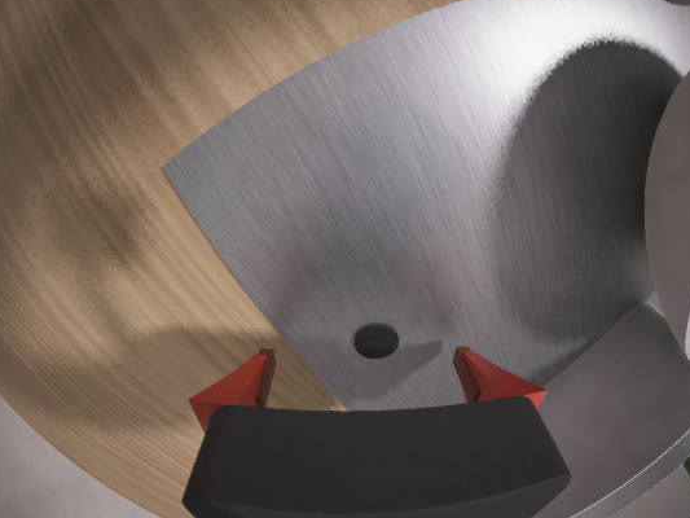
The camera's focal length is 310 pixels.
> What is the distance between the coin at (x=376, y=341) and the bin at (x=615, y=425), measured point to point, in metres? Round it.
0.14
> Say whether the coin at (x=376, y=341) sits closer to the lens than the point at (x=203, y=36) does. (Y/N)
N
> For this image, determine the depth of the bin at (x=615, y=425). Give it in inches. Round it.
4
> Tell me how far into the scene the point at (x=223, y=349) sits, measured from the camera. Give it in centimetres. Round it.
14
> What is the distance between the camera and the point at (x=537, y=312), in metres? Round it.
0.13
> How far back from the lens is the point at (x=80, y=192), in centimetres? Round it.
10
